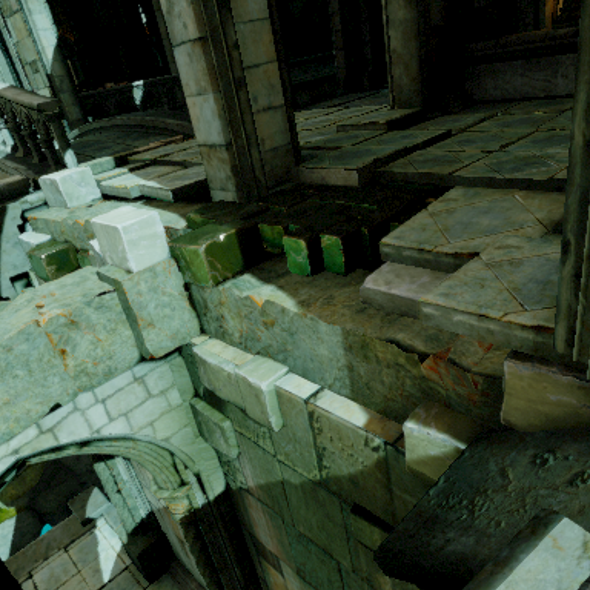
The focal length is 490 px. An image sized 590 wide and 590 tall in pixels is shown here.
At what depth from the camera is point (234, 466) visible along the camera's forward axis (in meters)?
5.10

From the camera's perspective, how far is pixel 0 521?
15.9 metres

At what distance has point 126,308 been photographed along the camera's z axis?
4.12 m

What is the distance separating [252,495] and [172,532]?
5283 mm

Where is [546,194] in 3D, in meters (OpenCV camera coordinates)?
(1.62, -0.64, 3.21)

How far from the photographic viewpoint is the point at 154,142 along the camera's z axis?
33.9 feet

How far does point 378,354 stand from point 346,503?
4.71ft

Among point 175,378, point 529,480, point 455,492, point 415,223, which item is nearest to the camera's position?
point 529,480

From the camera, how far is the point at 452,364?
252cm

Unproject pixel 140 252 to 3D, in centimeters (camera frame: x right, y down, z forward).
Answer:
(-126, -33, 402)

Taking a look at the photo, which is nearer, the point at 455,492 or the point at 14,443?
the point at 455,492

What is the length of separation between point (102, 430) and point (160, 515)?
6090 mm

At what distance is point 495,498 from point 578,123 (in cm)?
134

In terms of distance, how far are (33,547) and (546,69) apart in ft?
45.4

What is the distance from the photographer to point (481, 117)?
595 centimetres

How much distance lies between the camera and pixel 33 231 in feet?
23.9

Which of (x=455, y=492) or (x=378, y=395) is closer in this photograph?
(x=455, y=492)

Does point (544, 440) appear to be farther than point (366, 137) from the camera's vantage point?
No

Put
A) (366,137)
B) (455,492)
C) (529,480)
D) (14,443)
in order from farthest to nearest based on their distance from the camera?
(366,137), (14,443), (455,492), (529,480)

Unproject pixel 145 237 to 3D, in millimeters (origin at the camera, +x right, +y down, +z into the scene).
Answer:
(-1218, -459, 4025)

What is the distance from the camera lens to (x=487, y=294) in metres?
2.30

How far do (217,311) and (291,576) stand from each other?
329cm

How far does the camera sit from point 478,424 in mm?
2499
